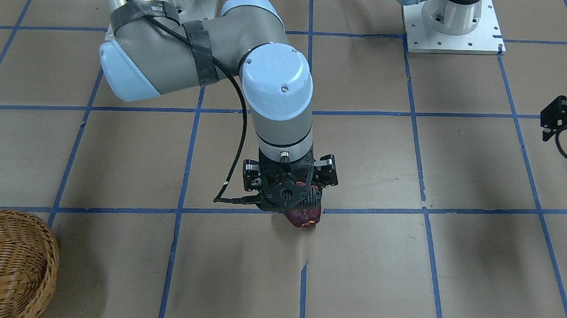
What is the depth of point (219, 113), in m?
0.96
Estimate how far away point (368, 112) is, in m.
0.98
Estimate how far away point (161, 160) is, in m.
0.90
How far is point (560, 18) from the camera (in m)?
1.16
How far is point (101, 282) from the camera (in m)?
0.77
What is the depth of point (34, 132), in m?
0.91
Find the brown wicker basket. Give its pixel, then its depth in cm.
(3, 263), 75.8 cm
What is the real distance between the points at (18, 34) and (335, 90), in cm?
79.3
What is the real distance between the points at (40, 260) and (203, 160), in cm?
33.4
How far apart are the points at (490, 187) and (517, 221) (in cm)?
8.6
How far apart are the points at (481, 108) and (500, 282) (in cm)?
40.1
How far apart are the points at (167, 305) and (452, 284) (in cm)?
51.7
